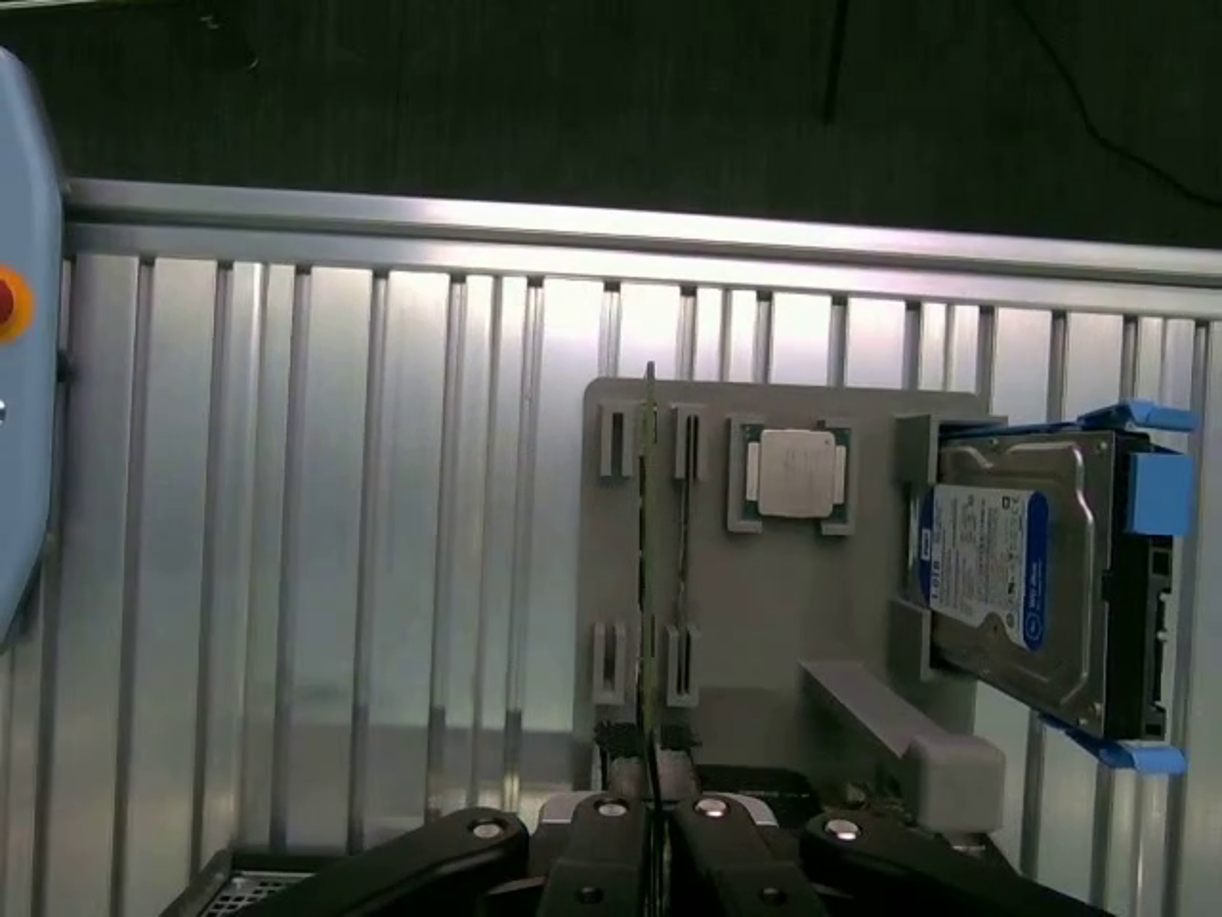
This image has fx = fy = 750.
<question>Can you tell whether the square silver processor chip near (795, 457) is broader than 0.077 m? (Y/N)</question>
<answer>N</answer>
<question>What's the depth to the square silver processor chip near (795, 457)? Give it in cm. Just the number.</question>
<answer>37.3</answer>
